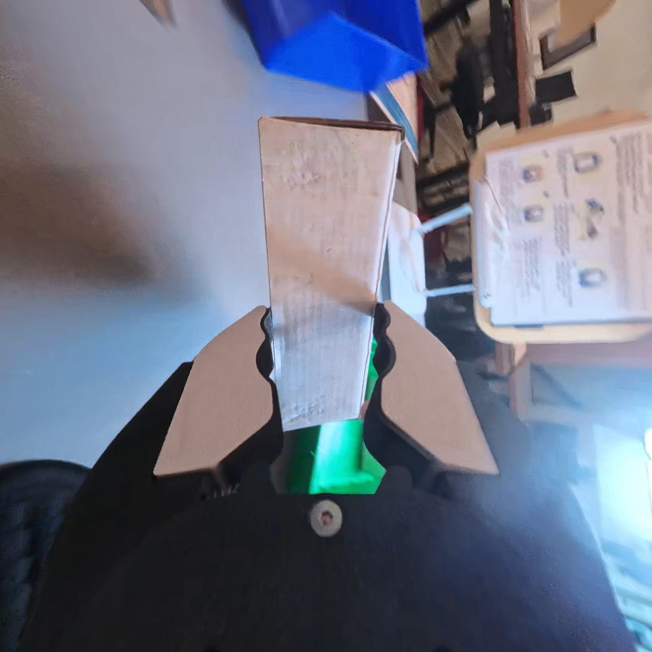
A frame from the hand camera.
- which one is more distant the blue bin at pixel (339, 46) or the mailer box at pixel (324, 218)
- the blue bin
- Is the separation between the spot at (229, 314) and the camera under 700 mm?
- yes
- how far is the mailer box at pixel (324, 218) from the spot at (197, 296) in real life
Give it in millimeters.
- 187 mm
